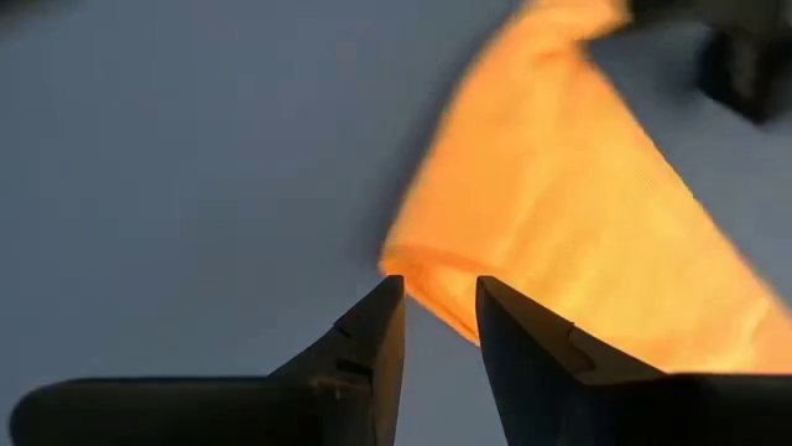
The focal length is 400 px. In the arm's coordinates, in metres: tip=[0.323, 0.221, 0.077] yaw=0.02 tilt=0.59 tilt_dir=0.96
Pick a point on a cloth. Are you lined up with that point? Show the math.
Cloth: pixel (551, 205)
Spot straight below the gripper: (363, 283)
Error right in the image ≈ 0.097 m
Error up in the image ≈ 0.039 m
Image right, in the arm's axes = (cos(yaw), sin(yaw)) = (cos(0.02), sin(0.02)) = (1.000, 0.020)
Image up, in the arm's axes = (-sin(yaw), cos(yaw)) = (-0.020, 1.000)
Move = error right × image right + error up × image up = 0.097 × (1.000, 0.020) + 0.039 × (-0.020, 1.000) = (0.096, 0.041) m
Target = tip + move = (0.323, 0.221) + (0.096, 0.041) = (0.419, 0.262) m
Distance to move = √(0.096² + 0.041²) = 0.104 m
Lined up (within 0.02 m)? 0.104 ≥ 0.02, so no
